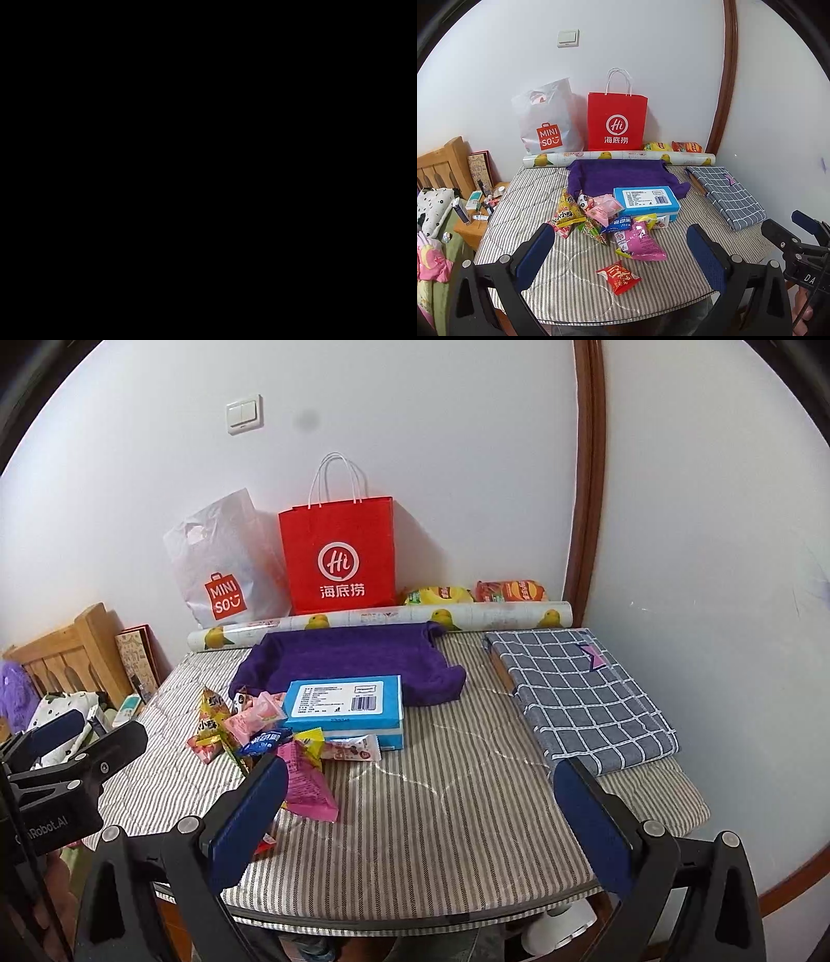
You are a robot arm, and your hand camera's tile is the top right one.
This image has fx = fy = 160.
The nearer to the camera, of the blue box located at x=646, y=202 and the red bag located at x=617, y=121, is the blue box.
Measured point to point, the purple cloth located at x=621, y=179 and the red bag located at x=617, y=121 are 0.22 m apart.
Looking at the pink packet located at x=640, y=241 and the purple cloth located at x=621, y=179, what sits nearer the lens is the pink packet.
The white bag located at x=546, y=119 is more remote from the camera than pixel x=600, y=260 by 0.20 m.
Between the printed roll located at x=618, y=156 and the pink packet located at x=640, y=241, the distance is 0.38 m.
